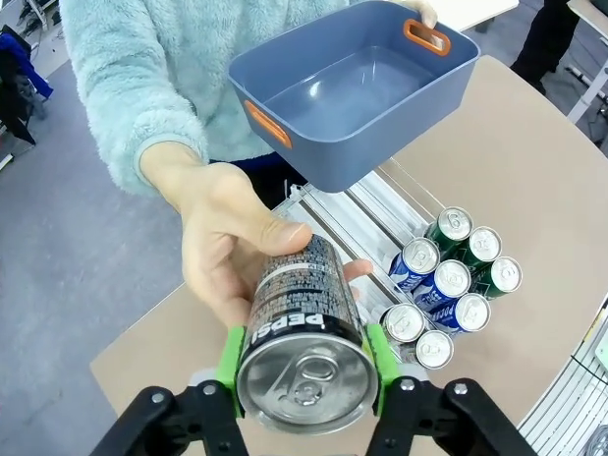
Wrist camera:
What distance separates point (87, 309) from the camera in inches? Round it. -> Approximately 59 in.
Depth reading at the black Pepsi can at pixel (301, 329) in inches? Round it. -> About 4 in.
Need depth of point (33, 324) from the camera. Give it in inches. Round it. -> Estimated at 58 in.
For this image, determine the depth of point (431, 277). Give it in inches. Round it. -> I'd say 18 in.
What's the camera depth reading for point (333, 452) in inches? Round it. -> The depth is 19 in.
Who is nearer to the camera, point (424, 386) or point (539, 192)? -> Closer: point (424, 386)
quick q: point (8, 156) under 200 in from the cam? Reply YES or NO. -> YES
